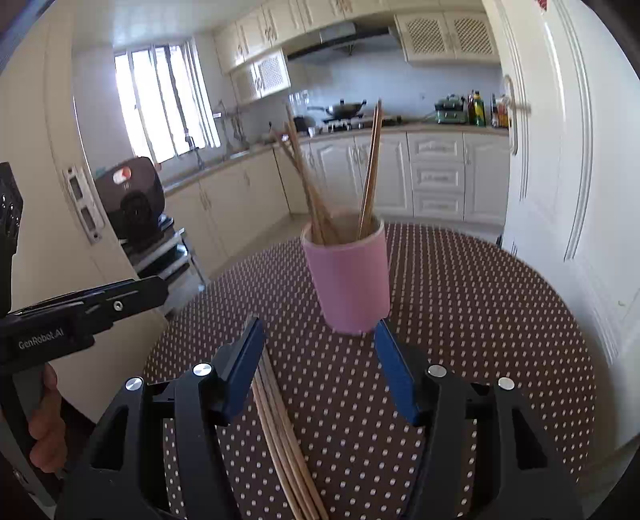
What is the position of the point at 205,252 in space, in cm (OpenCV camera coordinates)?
(-80.1, -6.7, 161.7)

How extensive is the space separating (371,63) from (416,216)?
1414 millimetres

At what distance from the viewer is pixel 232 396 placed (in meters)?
0.07

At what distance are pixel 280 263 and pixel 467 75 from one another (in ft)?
6.92

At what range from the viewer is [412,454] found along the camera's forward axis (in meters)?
0.14

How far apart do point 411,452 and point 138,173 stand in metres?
0.98

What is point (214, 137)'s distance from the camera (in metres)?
2.10

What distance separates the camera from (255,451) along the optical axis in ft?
0.53

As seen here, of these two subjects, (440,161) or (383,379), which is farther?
(440,161)

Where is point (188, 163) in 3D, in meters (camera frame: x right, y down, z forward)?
(-1.206, -0.909, 1.924)

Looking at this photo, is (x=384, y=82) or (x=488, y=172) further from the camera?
(x=384, y=82)

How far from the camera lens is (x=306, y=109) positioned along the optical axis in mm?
2165

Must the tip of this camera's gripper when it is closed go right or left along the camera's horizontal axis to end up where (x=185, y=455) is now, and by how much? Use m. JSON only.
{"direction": "left", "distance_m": 0.032}

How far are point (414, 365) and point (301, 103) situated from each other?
8.729 ft

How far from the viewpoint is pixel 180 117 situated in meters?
1.78

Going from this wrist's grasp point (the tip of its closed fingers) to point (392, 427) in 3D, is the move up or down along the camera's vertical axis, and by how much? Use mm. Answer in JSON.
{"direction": "down", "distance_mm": 97}

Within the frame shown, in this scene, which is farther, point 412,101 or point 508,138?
point 412,101

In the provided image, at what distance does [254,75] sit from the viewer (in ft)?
6.26

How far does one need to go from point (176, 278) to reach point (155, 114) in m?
1.79

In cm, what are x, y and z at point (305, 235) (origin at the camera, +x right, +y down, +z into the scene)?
(-1.4, -2.6, 23.4)

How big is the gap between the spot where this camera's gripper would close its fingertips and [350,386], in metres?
0.11

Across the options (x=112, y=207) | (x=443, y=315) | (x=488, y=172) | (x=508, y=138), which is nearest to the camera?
(x=443, y=315)

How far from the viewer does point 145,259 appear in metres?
0.74

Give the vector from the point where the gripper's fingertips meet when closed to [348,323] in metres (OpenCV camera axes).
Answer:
(0.029, 0.027, 0.120)

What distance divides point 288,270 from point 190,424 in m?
0.34

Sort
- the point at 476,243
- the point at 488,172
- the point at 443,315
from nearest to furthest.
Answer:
1. the point at 443,315
2. the point at 476,243
3. the point at 488,172

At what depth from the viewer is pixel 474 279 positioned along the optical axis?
0.915 feet
